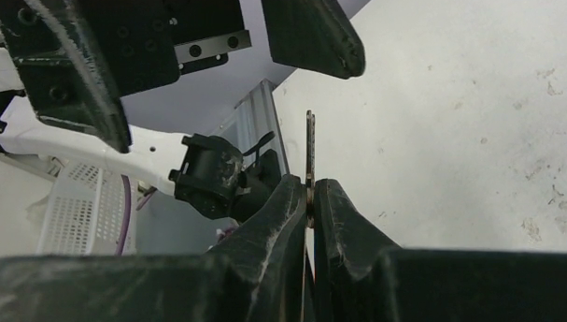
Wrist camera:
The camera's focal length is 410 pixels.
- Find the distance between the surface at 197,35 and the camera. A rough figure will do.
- 202 millimeters
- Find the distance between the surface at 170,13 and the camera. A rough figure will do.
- 193 millimeters
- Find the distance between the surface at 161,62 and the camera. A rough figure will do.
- 188 millimeters
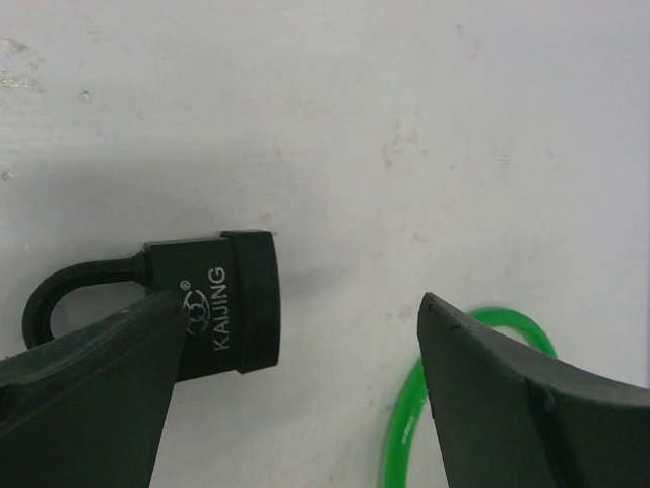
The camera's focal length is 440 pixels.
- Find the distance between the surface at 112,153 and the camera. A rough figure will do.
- 163 millimeters
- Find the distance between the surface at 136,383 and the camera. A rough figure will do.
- 108 millimeters
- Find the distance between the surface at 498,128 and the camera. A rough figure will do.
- 293 millimeters
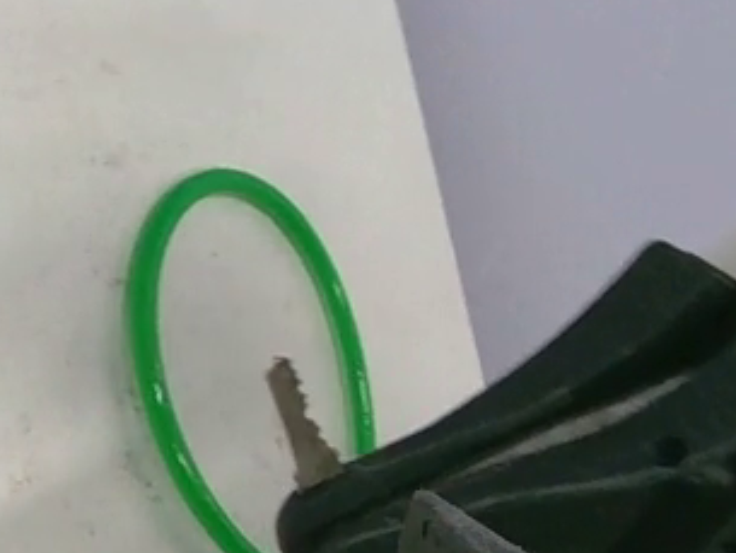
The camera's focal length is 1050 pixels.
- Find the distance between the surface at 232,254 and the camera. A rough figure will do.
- 525 millimeters
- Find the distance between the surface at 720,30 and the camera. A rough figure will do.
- 711 millimeters
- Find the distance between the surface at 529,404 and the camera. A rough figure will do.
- 248 millimeters
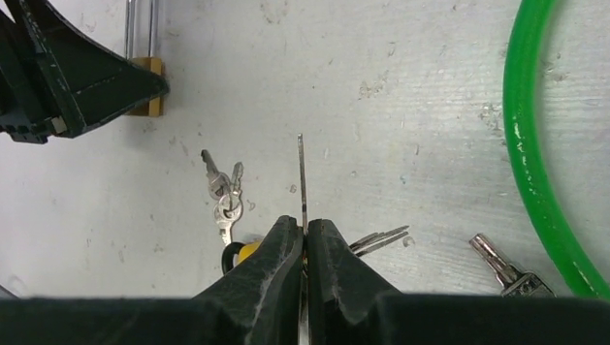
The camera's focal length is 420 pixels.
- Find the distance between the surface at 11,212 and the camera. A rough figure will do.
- 542 millimeters
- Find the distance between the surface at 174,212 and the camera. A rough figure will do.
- 330 millimeters
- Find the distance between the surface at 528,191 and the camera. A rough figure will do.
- 163 millimeters
